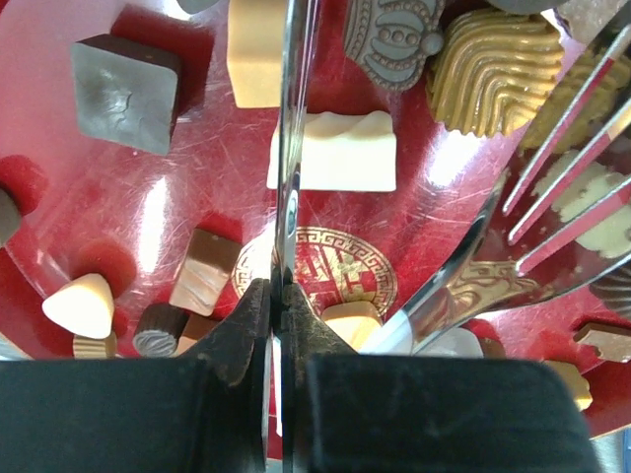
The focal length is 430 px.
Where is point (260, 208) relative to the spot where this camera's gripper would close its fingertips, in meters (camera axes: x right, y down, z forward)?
(-0.006, -0.029, 0.008)

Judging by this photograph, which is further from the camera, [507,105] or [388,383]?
[507,105]

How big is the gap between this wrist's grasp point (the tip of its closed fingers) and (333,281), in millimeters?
38

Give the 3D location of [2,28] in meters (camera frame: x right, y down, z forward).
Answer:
(-0.090, -0.060, 0.115)

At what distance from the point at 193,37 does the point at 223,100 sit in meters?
0.019

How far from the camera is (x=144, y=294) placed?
20.0cm

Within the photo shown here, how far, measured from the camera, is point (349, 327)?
0.182 meters

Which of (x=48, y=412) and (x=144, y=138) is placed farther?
(x=144, y=138)

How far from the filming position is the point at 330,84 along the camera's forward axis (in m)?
0.120

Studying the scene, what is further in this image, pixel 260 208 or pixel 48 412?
pixel 260 208

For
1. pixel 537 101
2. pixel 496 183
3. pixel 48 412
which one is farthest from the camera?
pixel 496 183

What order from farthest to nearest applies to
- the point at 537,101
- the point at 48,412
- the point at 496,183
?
the point at 496,183, the point at 537,101, the point at 48,412

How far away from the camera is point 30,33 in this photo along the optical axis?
116mm

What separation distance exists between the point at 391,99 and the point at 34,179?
0.135 m

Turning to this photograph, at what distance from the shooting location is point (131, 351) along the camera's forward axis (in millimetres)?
240

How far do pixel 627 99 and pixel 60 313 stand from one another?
0.210 meters

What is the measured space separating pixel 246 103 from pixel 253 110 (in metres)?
0.023

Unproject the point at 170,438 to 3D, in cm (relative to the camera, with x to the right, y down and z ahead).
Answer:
(-1.1, 1.5, 3.0)

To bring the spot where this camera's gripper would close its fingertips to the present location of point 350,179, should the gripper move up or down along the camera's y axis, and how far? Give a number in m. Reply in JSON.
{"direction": "up", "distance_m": 0.034}

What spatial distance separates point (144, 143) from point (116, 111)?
11 mm

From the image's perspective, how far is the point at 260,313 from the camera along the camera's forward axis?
10.9 centimetres

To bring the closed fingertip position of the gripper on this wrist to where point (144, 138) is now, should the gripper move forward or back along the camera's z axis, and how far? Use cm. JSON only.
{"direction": "back", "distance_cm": 3.0}

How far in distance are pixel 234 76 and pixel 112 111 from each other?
0.039 m

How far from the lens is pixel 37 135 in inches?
5.55

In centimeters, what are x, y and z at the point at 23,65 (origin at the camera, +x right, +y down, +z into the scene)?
(-9.0, -5.3, 12.3)

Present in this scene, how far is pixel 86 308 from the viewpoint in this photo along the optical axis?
180 millimetres

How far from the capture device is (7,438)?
0.029 meters
